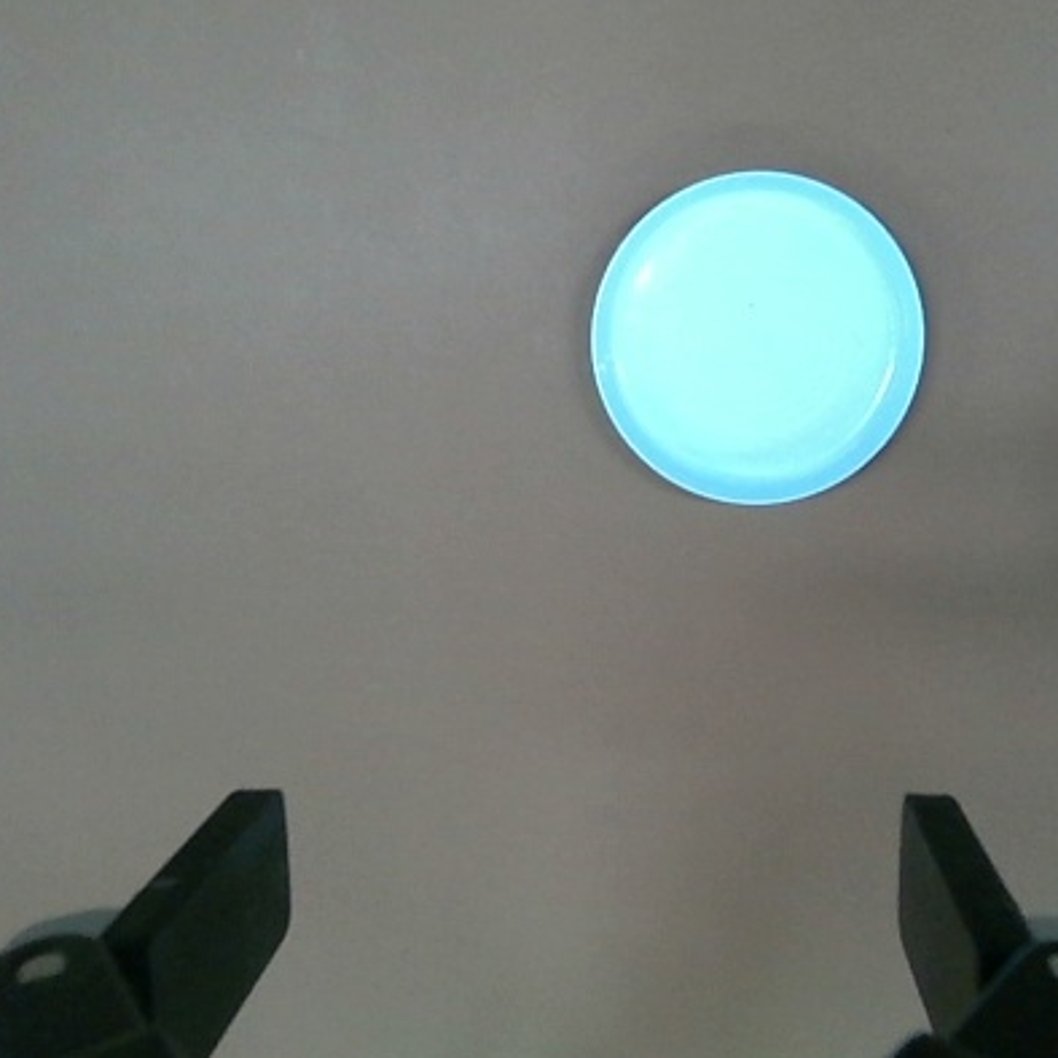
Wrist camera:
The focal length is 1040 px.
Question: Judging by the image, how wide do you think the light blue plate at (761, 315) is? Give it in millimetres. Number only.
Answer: 185

